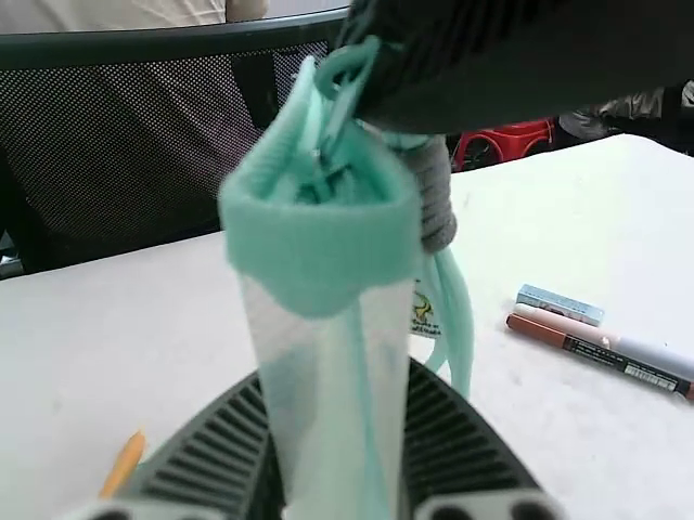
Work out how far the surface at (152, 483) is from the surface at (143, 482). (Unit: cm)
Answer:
0.2 cm
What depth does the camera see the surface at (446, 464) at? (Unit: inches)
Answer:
4.3 in
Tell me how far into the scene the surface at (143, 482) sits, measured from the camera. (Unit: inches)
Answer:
4.1 in
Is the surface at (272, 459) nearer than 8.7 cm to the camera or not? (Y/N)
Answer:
N
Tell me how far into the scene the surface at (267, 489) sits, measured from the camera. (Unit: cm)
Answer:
11.4 cm
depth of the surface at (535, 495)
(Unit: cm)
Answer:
9.6 cm
